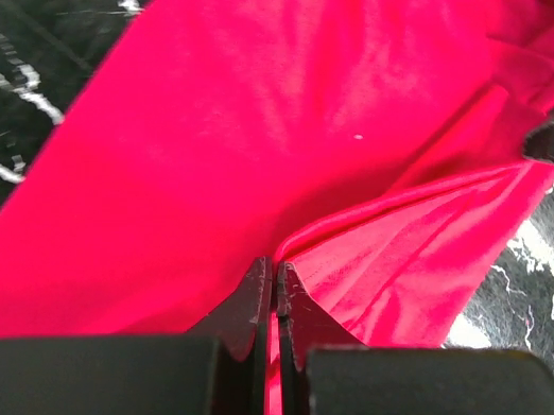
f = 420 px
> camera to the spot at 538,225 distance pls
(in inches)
About 10.0 in
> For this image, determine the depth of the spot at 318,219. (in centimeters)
About 18.7 cm
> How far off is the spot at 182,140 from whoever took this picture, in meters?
About 0.161 m
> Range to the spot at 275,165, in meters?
About 0.174 m
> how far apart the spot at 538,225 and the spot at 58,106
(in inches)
About 10.5 in
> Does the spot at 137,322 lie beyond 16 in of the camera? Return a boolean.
False
